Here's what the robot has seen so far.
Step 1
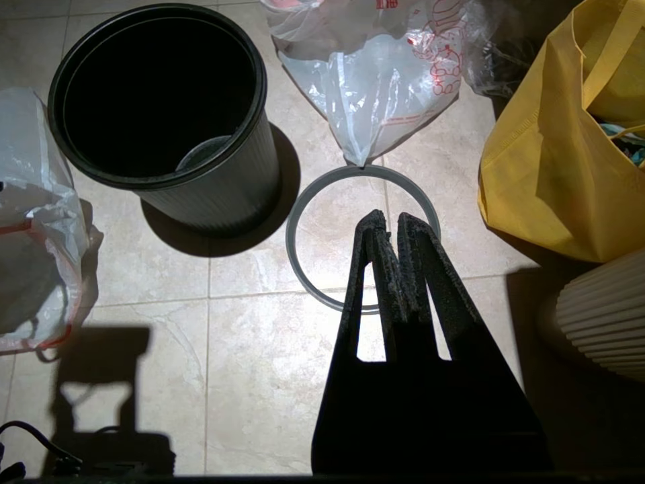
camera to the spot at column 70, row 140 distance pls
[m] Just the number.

0.578

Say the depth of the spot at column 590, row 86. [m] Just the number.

0.474

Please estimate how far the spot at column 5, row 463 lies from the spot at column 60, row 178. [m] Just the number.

0.432

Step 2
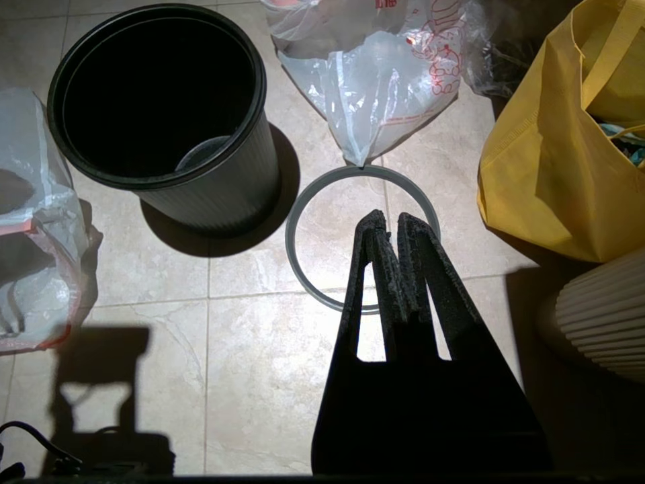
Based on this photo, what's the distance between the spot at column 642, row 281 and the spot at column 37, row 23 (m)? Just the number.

1.257

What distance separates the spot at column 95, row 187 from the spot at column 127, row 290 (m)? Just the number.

0.202

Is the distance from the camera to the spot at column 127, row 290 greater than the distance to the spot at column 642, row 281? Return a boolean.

True

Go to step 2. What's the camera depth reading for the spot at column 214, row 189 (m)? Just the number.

0.601

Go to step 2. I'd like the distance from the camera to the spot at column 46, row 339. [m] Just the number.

0.709

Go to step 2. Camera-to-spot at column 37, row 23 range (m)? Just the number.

1.028

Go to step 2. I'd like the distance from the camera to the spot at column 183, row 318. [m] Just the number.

0.700

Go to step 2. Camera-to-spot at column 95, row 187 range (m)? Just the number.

0.790

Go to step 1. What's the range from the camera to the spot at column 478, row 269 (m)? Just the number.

0.675

